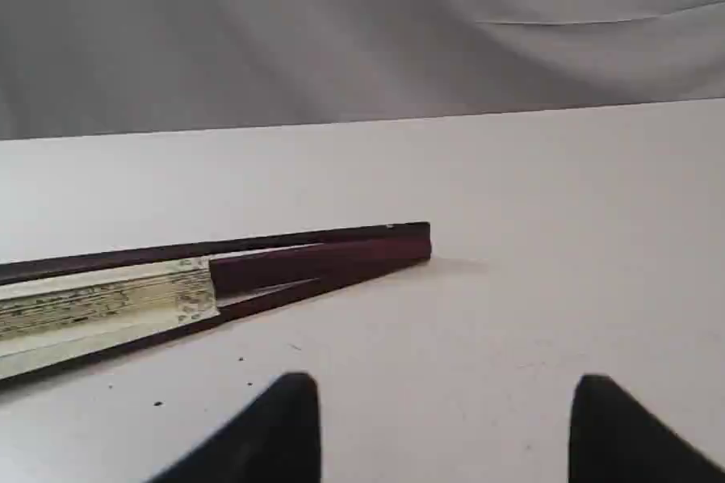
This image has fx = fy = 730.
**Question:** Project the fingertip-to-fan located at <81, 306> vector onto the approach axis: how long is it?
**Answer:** 30.0 centimeters

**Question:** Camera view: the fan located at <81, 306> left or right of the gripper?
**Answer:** Left

